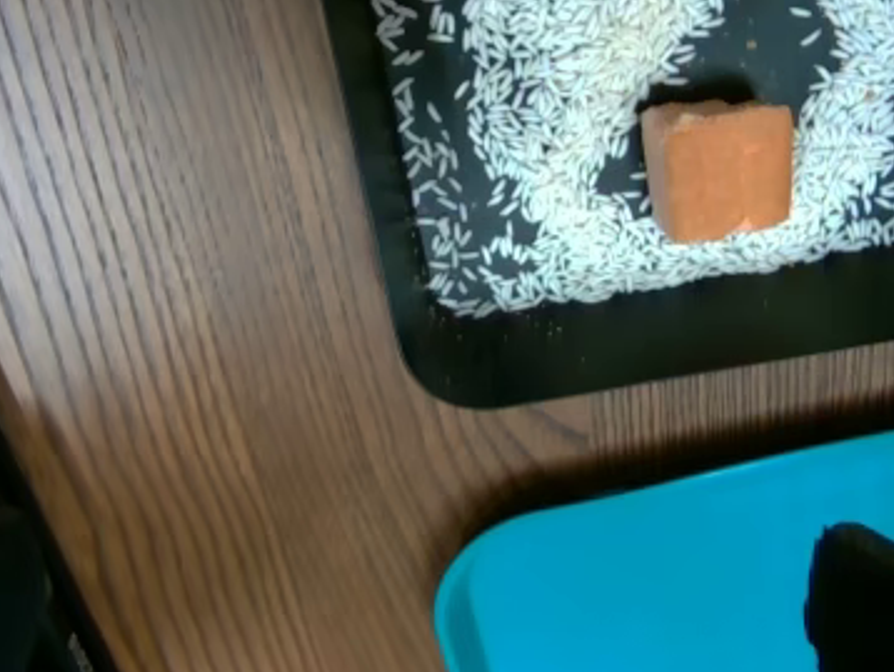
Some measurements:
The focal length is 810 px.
Before I pick it up, is the small orange food cube at (715, 143) wider than 50 millimetres? Reply YES or NO.

NO

The small orange food cube at (715, 143) is how far from the camera? Give it in millimetres. Use a full sentence.

The small orange food cube at (715, 143) appears at a camera distance of 221 millimetres.

